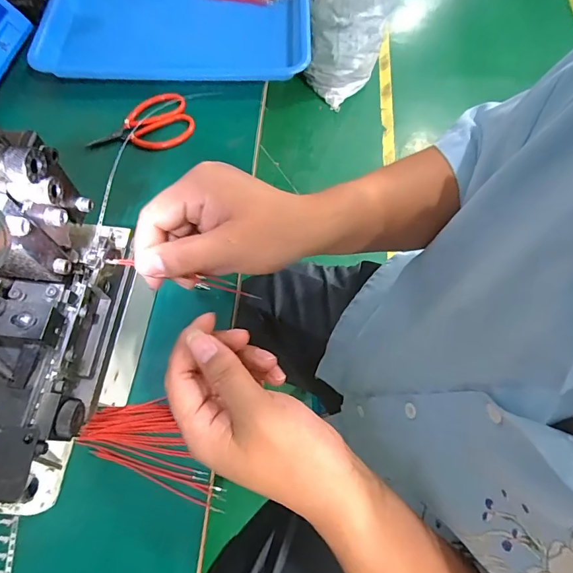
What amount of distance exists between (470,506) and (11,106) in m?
0.59

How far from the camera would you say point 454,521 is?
0.927 ft

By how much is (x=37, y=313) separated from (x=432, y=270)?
0.963 ft

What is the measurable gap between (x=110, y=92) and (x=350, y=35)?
102.2cm

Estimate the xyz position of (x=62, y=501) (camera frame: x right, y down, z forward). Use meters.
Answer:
(-0.171, 0.163, 0.307)

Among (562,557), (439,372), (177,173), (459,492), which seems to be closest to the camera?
(562,557)

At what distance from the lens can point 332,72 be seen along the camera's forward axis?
4.382 feet

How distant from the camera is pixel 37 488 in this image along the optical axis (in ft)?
0.96

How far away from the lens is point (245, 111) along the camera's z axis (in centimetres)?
44.9

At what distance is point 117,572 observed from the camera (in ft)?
0.98

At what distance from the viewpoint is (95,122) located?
44.0 centimetres

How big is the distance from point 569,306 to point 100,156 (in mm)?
433

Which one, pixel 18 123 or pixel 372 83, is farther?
pixel 372 83

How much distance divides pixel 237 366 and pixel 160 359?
149 millimetres

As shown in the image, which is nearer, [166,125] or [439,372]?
[439,372]

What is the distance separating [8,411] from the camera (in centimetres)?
21.9

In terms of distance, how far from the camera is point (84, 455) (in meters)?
0.32

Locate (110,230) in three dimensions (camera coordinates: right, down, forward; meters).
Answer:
(-0.138, -0.044, 0.307)

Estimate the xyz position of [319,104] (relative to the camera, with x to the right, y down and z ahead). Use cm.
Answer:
(11.7, -64.7, 140.9)

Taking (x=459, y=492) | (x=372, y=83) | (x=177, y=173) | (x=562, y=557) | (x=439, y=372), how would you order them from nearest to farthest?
1. (x=562, y=557)
2. (x=459, y=492)
3. (x=439, y=372)
4. (x=177, y=173)
5. (x=372, y=83)

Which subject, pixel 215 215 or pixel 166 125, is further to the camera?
pixel 166 125

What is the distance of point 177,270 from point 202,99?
297 millimetres

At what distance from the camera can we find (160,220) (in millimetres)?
239
